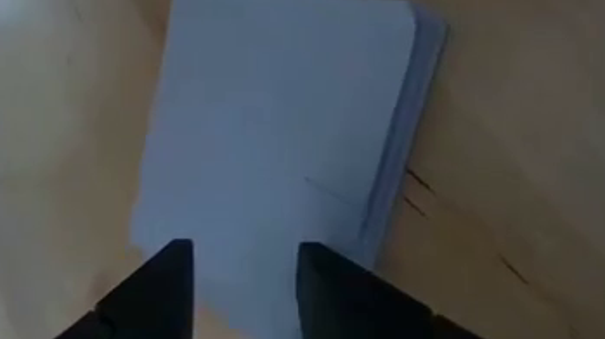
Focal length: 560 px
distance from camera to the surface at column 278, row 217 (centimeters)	12.3
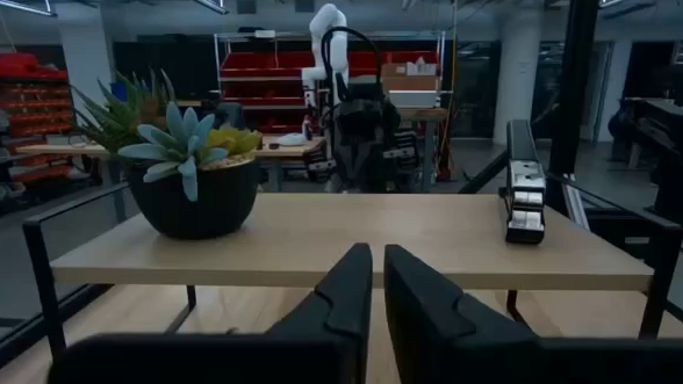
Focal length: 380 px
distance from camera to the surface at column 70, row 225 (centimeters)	311.1
